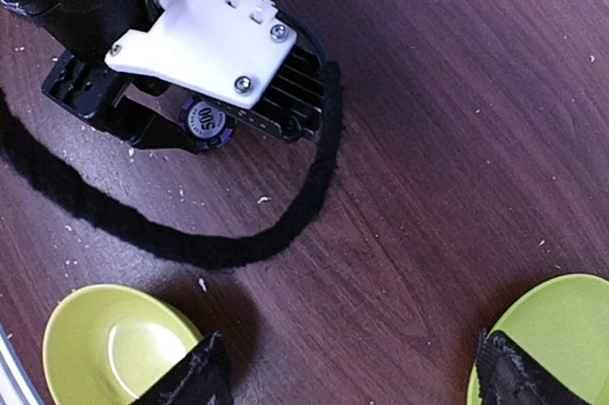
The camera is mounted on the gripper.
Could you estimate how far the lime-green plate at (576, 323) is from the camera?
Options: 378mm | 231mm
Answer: 231mm
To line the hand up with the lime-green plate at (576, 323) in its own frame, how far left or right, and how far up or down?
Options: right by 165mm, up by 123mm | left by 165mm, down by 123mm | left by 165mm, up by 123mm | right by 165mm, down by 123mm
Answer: right by 165mm, down by 123mm
